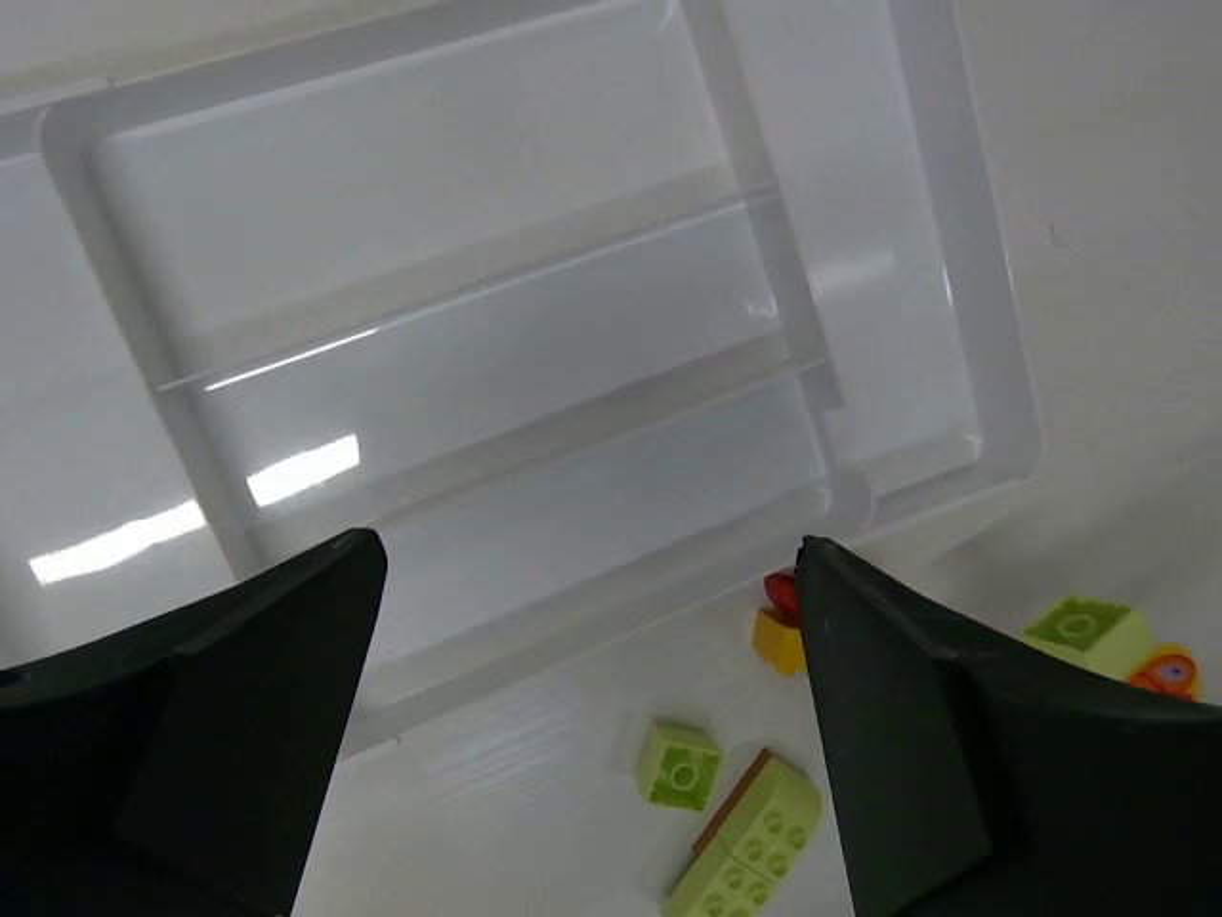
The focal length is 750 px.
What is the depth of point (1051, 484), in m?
0.408
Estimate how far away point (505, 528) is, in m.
0.339
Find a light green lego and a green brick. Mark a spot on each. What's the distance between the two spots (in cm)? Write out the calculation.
Light green lego: pixel (680, 759), depth: about 35.3 cm
Green brick: pixel (770, 826), depth: about 35.5 cm
Offset in the image plane: about 5.4 cm
Depth offset = 35.5 - 35.3 = 0.2 cm
Total distance = sqrt(offset in the image plane^2 + depth offset^2) = sqrt(5.4^2 + 0.2^2) = 5.4 cm
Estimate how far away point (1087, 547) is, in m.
0.418
